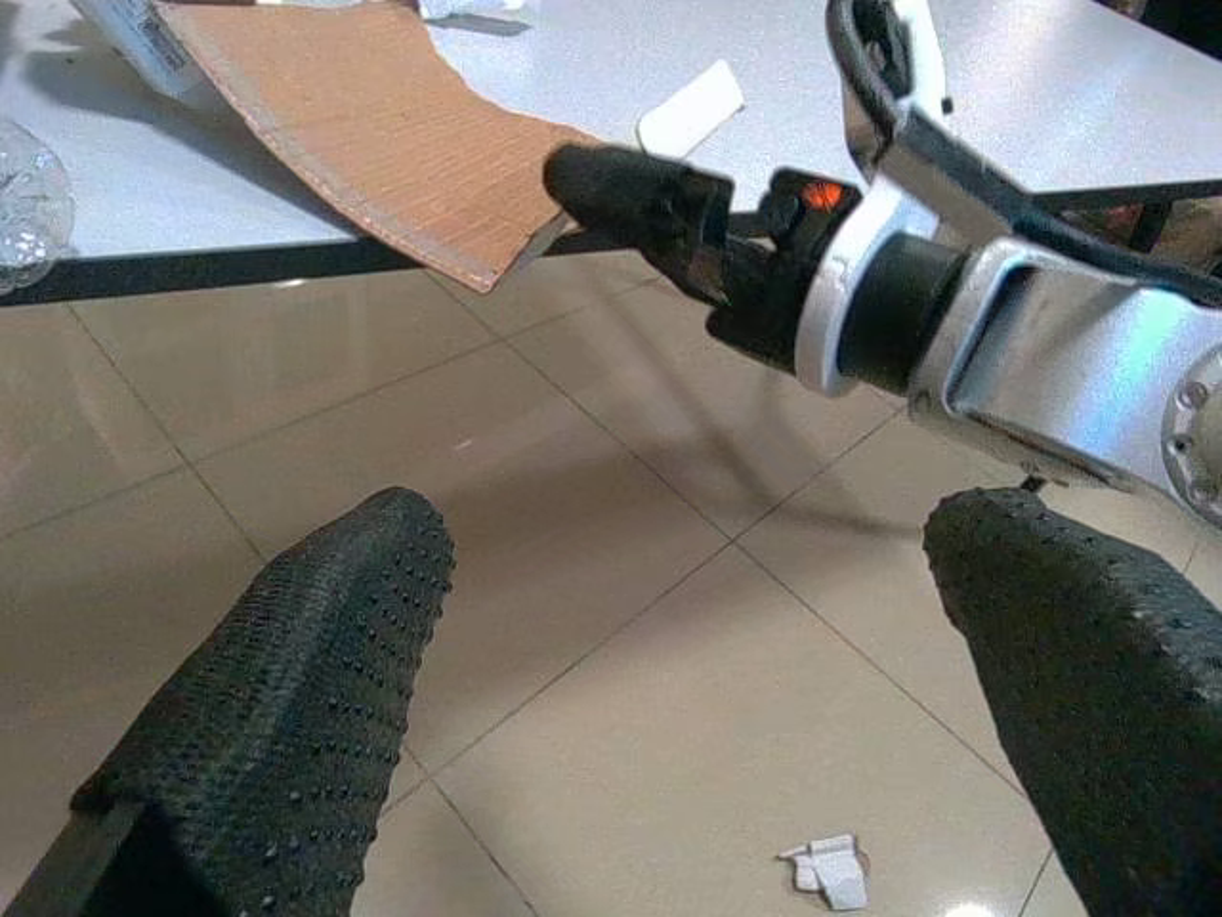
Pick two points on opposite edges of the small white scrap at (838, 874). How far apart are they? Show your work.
Actual span ≈ 7.4 cm
Endpoints: (794, 885), (863, 868)
Span in the image = √((863 - 794)² + (885 - 868)²) = 71 px
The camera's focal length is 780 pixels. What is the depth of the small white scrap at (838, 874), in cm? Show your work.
Distance = focal length × actual span / span in the image = 780 × 7.4 / 71 = 81.3 cm
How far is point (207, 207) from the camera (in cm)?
26.5
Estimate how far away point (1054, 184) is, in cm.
48.1
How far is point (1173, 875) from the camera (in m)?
0.061
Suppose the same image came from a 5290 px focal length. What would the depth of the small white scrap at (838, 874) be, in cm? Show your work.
Distance = focal length × actual span / span in the image = 5290 × 7.4 / 71 = 551.4 cm
